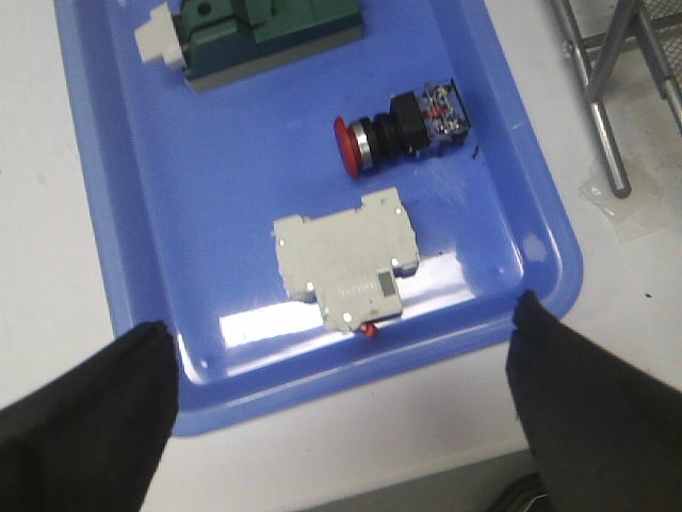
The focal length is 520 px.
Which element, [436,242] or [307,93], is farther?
[307,93]

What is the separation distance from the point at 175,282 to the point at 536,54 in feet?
0.906

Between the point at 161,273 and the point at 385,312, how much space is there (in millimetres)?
149

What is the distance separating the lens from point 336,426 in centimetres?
30.7

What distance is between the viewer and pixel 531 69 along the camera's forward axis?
34.2 centimetres

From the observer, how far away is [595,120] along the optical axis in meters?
0.312

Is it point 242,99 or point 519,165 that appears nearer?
point 519,165

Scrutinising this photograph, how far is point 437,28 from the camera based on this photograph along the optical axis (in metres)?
0.350

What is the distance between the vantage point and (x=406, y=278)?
0.317 m

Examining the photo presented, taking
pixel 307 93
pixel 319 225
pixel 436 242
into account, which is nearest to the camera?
pixel 319 225

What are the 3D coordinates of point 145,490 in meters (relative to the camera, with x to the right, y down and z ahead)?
(-0.036, 0.047, 0.096)

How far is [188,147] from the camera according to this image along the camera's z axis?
13.89 inches

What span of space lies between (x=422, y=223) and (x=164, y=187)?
17.1 centimetres

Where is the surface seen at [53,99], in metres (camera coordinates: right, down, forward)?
(-0.206, -0.095, 0.377)

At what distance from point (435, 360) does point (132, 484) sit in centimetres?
21.5

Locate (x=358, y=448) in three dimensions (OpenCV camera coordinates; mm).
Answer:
(10, 125, 303)

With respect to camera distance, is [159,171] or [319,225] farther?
[159,171]

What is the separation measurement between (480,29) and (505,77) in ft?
0.114

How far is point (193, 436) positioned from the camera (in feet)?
1.037

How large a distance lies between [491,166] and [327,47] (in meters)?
0.135

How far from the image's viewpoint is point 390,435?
302 mm

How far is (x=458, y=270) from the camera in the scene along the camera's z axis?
0.315m

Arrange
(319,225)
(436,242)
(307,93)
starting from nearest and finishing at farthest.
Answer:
(319,225) < (436,242) < (307,93)
